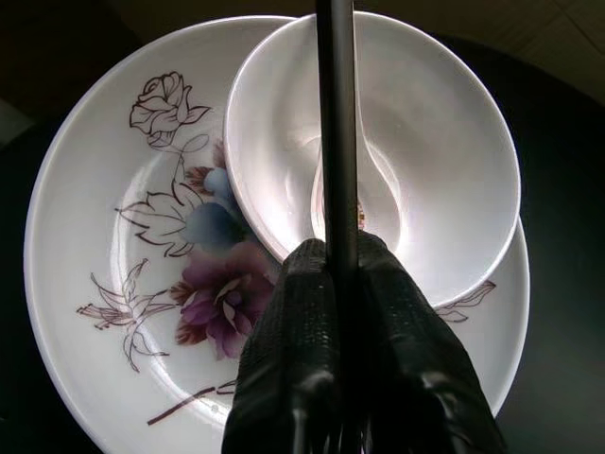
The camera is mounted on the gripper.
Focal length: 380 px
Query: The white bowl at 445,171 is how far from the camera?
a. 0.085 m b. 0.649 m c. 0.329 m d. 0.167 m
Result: d.
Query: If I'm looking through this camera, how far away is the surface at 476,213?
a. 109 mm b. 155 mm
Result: b.
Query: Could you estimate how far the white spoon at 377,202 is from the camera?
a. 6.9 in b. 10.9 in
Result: a.
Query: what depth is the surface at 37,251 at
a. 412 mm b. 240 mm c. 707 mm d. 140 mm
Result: d.
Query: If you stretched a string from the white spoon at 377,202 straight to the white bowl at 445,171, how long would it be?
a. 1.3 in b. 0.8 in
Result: a.
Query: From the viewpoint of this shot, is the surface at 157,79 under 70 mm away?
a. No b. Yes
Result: a.
